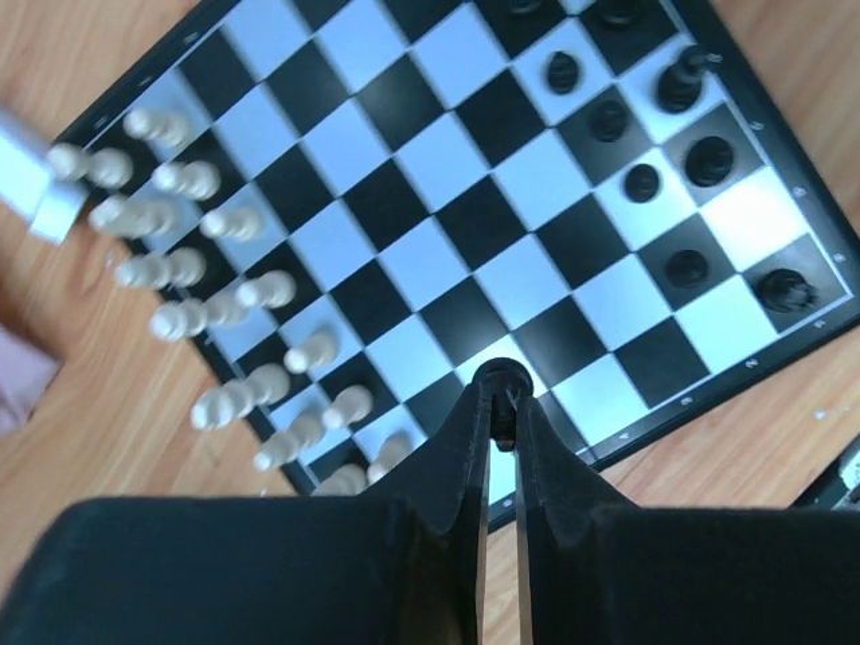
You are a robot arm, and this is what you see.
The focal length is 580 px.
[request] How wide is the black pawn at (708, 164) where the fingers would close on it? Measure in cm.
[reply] 2
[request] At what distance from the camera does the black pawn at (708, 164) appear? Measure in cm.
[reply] 23
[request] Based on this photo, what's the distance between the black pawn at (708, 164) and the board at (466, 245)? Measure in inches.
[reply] 4
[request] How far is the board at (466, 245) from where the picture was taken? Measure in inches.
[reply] 10
